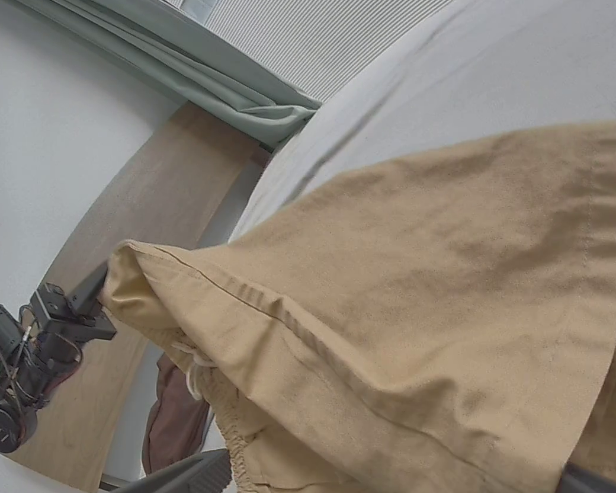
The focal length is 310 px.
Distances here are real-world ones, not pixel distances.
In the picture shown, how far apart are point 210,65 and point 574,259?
1414 mm

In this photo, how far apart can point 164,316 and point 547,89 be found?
1.357 feet

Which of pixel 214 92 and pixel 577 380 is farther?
pixel 214 92

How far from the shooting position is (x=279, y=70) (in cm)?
123.8

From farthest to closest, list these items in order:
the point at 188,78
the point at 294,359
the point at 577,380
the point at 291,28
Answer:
the point at 188,78
the point at 291,28
the point at 294,359
the point at 577,380

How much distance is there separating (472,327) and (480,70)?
1.224 ft

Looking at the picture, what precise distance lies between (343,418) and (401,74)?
2.220 feet

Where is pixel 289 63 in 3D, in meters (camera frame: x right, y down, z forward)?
(-0.096, -0.748, 1.206)

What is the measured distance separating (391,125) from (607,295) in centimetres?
42.8

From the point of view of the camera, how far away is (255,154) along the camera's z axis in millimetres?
1483

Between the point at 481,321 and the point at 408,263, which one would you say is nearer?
the point at 481,321

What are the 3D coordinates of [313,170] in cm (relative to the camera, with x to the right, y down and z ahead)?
(0.8, -15.8, 64.5)

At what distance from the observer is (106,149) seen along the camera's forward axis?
3.722 feet

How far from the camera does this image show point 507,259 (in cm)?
11.7

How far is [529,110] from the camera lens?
0.215 meters

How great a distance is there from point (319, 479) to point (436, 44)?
29.65 inches

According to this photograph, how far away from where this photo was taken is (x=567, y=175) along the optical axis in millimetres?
108

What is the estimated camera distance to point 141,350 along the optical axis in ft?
2.903

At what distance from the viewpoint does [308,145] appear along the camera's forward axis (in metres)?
0.925

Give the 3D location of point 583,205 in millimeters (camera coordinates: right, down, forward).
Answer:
(115, -23, 99)

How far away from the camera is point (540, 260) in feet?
0.349

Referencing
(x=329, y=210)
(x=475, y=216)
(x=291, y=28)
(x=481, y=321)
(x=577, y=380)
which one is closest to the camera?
(x=577, y=380)

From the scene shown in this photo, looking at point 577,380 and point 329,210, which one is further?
point 329,210
